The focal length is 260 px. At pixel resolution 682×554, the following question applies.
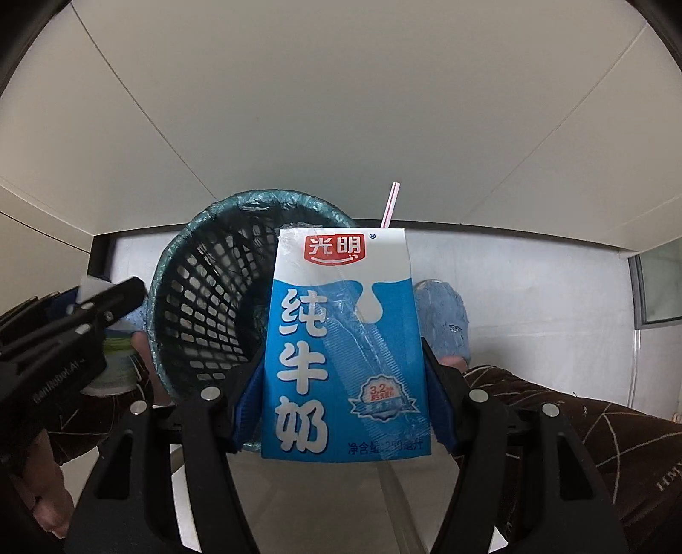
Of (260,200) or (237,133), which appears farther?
(260,200)

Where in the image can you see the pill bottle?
(115, 349)

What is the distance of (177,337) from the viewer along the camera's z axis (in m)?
0.261

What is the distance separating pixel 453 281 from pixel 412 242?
4.53 inches

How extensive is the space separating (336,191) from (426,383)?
10.85 inches

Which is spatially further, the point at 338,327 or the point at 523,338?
the point at 523,338

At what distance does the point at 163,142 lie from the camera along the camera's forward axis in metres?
0.186

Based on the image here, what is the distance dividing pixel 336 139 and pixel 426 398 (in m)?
0.219

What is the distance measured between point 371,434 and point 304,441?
0.023 m

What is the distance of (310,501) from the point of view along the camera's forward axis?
0.428 meters

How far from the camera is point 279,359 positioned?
87 millimetres

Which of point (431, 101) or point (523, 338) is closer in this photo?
point (431, 101)

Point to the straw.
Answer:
(390, 204)

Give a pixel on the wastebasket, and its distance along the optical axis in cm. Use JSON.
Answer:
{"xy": [204, 298], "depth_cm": 31.8}

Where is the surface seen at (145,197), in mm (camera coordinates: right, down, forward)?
(-297, -117, 288)

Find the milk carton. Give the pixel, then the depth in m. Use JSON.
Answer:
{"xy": [341, 349], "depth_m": 0.090}

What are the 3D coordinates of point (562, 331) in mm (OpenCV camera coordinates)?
(546, 137, 492)

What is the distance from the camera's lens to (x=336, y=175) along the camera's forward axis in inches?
11.04

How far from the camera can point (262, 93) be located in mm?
155

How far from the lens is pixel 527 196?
0.948ft

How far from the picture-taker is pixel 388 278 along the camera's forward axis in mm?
101
